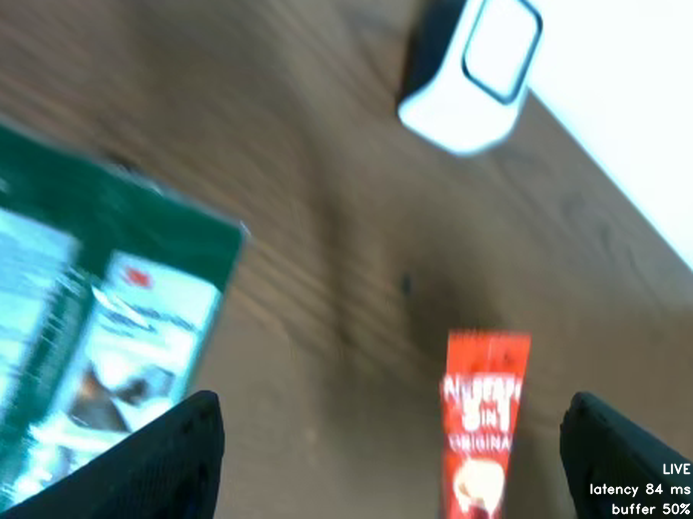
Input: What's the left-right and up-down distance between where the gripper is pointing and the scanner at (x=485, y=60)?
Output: To point right at the scanner at (x=485, y=60), I need to shift 75 mm to the right and 31 mm up.
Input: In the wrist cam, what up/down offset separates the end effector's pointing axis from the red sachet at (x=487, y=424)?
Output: The up/down move of the end effector in its own frame that lines it up with the red sachet at (x=487, y=424) is 60 mm down.
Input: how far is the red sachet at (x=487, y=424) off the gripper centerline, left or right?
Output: To be in line with the red sachet at (x=487, y=424), the fingertips should slide 35 mm to the right.
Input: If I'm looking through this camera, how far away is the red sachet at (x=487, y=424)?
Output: From where the picture was taken, the red sachet at (x=487, y=424) is about 172 mm away.
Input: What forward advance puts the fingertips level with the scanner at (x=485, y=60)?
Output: In the gripper's forward direction, the gap from the tips to the scanner at (x=485, y=60) measures 339 mm.
